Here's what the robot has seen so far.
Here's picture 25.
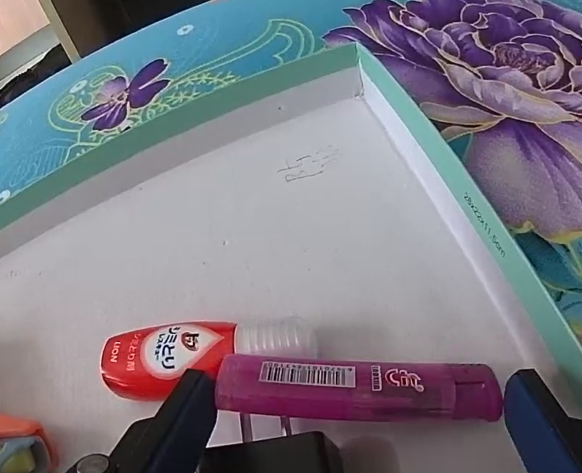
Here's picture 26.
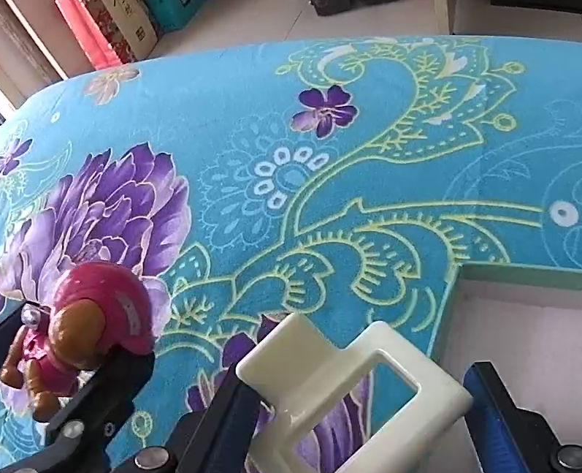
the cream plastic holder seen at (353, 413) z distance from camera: 0.184 meters
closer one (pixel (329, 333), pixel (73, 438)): pixel (73, 438)
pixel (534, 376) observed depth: 0.161 meters
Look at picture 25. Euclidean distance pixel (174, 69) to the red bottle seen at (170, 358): 0.209 meters
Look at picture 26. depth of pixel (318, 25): 1.132 meters
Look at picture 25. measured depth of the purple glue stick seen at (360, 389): 0.113 meters
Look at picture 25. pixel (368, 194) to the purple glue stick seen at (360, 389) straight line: 0.091 meters
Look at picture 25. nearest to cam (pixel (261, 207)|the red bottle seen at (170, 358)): the red bottle seen at (170, 358)
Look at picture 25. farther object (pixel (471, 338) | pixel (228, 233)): pixel (228, 233)
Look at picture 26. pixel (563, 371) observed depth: 0.156 meters
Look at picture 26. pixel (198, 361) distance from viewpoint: 0.222 meters
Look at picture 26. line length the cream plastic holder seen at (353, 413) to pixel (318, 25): 1.152 meters
